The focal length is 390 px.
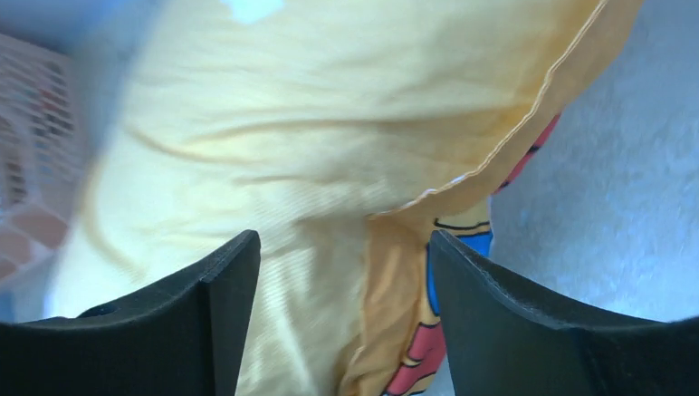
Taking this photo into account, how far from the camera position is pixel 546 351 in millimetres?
63

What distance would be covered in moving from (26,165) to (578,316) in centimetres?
68.9

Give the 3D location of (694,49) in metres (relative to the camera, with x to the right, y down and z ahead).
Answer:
(0.270, -0.116, 0.304)

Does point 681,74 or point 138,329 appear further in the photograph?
point 681,74

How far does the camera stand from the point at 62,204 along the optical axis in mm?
558

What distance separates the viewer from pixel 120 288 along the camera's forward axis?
241 mm

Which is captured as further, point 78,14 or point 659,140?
point 78,14

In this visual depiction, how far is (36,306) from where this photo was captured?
673 mm

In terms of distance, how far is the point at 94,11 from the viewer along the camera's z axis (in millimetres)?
625

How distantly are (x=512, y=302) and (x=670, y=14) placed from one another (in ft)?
1.191

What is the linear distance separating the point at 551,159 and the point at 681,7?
0.149 meters

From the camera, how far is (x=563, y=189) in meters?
0.339

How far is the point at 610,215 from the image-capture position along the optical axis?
32.3 cm

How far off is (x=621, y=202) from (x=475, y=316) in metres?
0.296

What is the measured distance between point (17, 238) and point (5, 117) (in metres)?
0.182

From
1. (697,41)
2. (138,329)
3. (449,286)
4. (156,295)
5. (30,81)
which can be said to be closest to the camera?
(138,329)

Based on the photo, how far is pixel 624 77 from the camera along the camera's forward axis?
1.060 feet

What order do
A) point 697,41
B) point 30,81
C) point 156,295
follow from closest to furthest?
point 156,295 → point 697,41 → point 30,81

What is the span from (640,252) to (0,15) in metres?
0.872

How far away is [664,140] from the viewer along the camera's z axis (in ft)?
1.018

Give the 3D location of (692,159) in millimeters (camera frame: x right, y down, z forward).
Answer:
(266, -30, 302)

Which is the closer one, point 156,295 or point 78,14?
point 156,295

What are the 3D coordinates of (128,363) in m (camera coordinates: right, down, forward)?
(-0.035, 0.026, 0.061)
